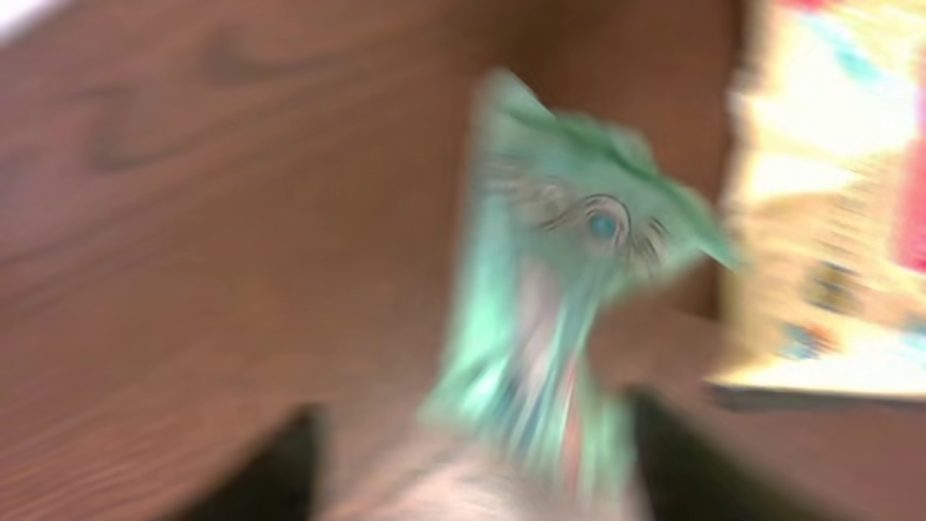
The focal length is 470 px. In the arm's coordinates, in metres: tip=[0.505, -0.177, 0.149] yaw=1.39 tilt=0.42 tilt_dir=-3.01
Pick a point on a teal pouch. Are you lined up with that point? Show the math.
Teal pouch: pixel (589, 229)
Spot straight below the gripper: (498, 316)
Offset right in the image ≈ 0.044 m
Offset up in the image ≈ 0.045 m
Image right, in the arm's axes = (cos(yaw), sin(yaw)) = (cos(1.39), sin(1.39)) = (0.180, 0.984)
Image up, in the arm's axes = (-sin(yaw), cos(yaw)) = (-0.984, 0.180)
Move = offset right × image right + offset up × image up = 0.044 × (0.180, 0.984) + 0.045 × (-0.984, 0.180) = (-0.036, 0.051) m
Goal = tip + move = (0.505, -0.177) + (-0.036, 0.051) = (0.469, -0.126) m
Distance to move = √((-0.036)² + 0.051²) = 0.062 m
Lined up (within 0.02 m)? 0.062 ≥ 0.02, so no
